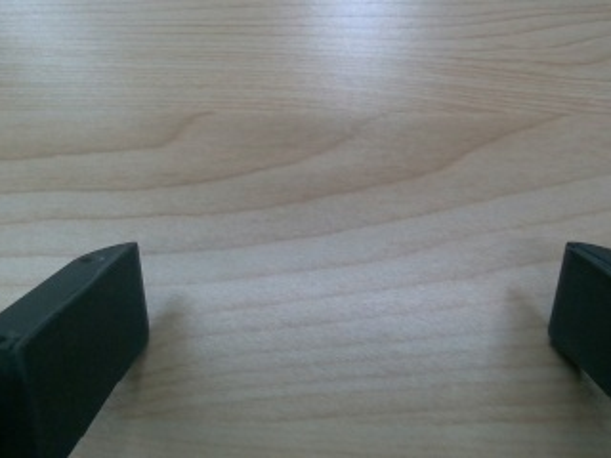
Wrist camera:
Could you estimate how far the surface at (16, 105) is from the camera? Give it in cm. about 13.1 cm
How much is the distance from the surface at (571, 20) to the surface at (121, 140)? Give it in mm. about 157 mm
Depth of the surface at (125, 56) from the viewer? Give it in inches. about 5.5 in
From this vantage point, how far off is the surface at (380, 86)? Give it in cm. about 13.1 cm
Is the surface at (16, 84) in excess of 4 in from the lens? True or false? true
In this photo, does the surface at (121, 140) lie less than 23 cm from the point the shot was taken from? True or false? true
